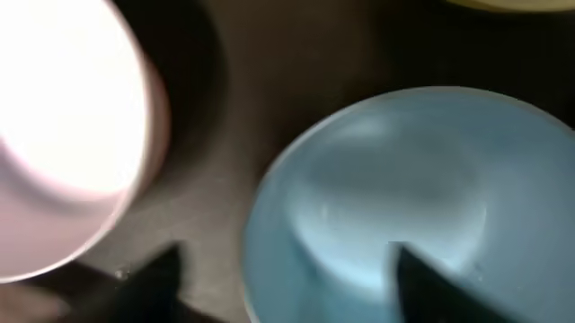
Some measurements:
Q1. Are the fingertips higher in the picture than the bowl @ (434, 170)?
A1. no

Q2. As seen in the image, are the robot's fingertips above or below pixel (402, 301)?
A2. above

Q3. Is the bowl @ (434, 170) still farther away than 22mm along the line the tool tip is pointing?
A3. yes

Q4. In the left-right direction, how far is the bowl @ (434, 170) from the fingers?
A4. right 71mm

